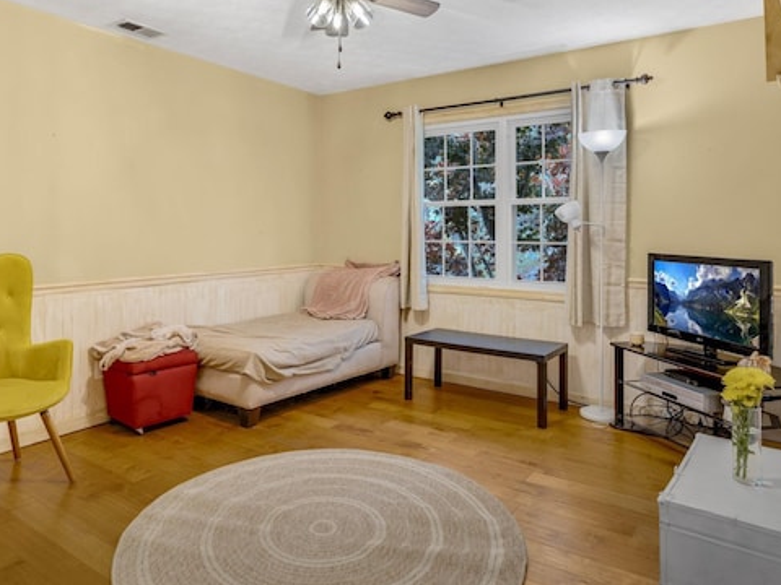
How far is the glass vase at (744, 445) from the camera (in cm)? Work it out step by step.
Edge pixels: (745, 408), (745, 484)
Physical span ≈ 25.0 cm
Span in pixels = 484 - 408 = 76 px
Focal length ≈ 560 px
Distance from the camera = focal length × physical span / span in pixels = 560 × 25.0 / 76 = 184.2 cm
